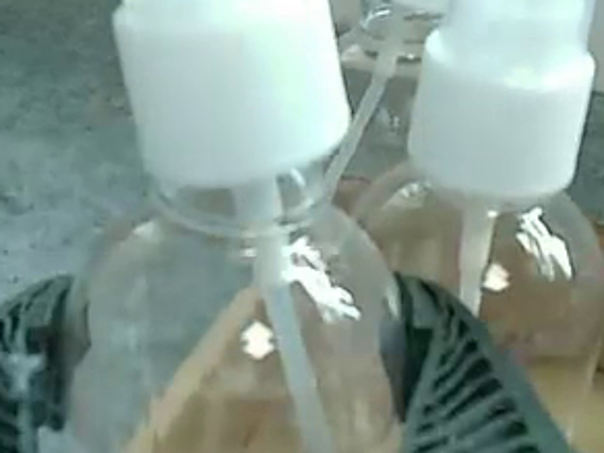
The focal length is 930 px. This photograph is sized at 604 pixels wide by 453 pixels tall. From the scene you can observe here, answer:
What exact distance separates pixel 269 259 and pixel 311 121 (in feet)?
0.06

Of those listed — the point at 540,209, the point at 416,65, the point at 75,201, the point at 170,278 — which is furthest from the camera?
the point at 75,201

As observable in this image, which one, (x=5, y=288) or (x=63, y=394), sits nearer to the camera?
(x=63, y=394)

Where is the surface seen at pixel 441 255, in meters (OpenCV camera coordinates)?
(0.020, 0.004, 0.136)

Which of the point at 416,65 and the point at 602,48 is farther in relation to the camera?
the point at 602,48

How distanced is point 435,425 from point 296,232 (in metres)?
0.03

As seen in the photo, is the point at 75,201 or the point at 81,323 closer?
the point at 81,323

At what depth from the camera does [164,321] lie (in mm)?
109

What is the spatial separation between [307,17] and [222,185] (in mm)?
20

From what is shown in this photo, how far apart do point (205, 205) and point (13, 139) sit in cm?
25.1

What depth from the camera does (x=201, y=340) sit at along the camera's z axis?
0.11 m

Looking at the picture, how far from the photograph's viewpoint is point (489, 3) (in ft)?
0.37

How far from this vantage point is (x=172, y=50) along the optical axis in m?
0.09

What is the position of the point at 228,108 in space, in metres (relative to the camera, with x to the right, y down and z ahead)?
(-0.007, -0.012, 0.094)

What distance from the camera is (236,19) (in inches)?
3.53

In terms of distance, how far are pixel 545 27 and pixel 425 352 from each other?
0.04 metres

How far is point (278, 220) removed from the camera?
103mm

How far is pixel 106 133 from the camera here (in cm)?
34.0

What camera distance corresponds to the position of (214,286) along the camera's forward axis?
0.348ft

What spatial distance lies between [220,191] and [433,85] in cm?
3.6

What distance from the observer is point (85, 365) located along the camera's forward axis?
0.373ft

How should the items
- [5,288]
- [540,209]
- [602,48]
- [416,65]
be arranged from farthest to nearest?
[602,48] → [5,288] → [416,65] → [540,209]

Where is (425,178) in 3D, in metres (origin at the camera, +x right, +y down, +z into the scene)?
(0.017, -0.007, 0.129)
